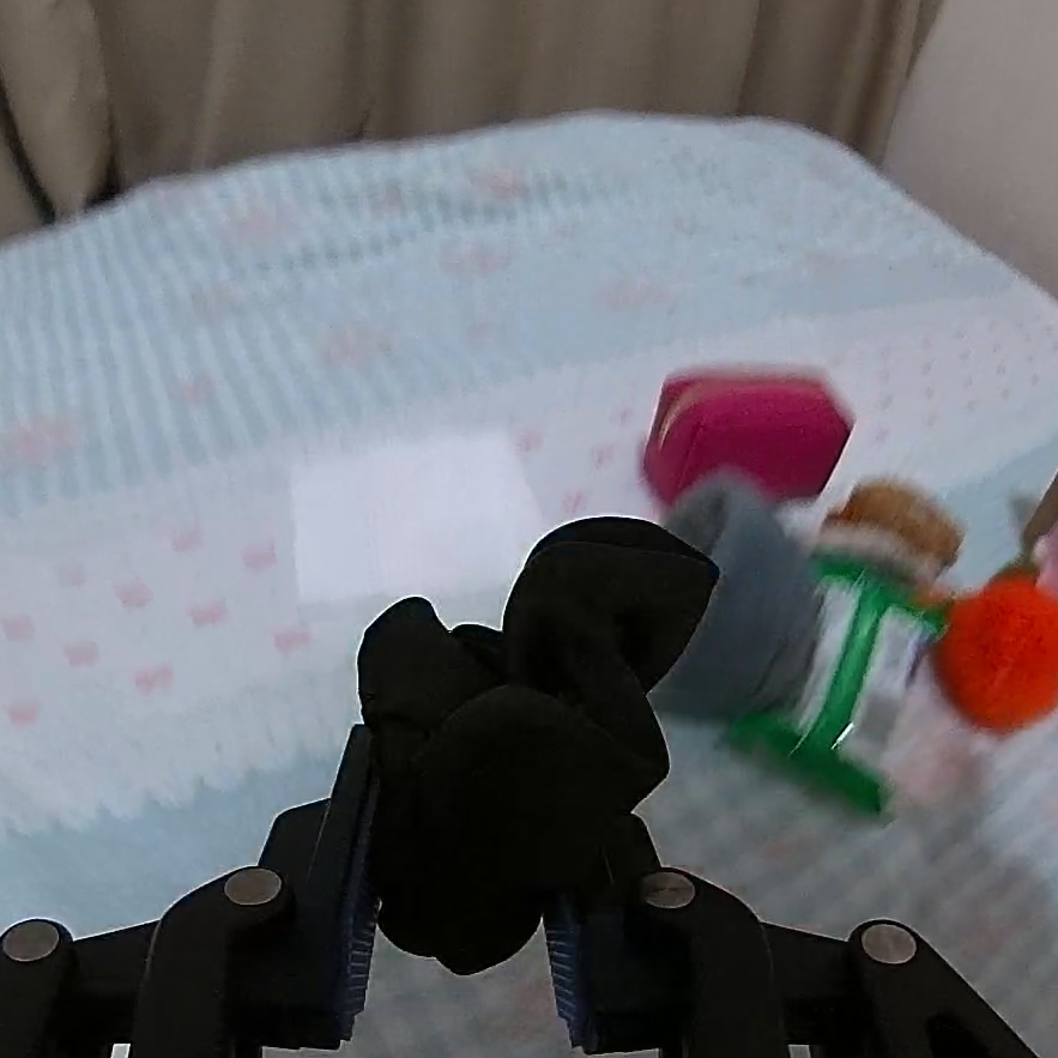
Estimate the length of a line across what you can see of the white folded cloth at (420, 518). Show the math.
Real size: about 11.8 cm
Endpoints: (293, 534), (538, 505)
Apparent size = sqrt((538 - 293)^2 + (534 - 505)^2) = 247 px
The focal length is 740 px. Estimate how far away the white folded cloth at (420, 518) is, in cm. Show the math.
Depth = focal length * real size / apparent size = 740 * 11.8 / 247 = 35.4 cm
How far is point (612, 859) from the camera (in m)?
0.085
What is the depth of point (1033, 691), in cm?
26.2
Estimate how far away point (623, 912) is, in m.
0.076
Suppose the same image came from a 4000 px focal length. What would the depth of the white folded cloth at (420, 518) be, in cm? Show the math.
Depth = focal length * real size / apparent size = 4000 * 11.8 / 247 = 191.1 cm
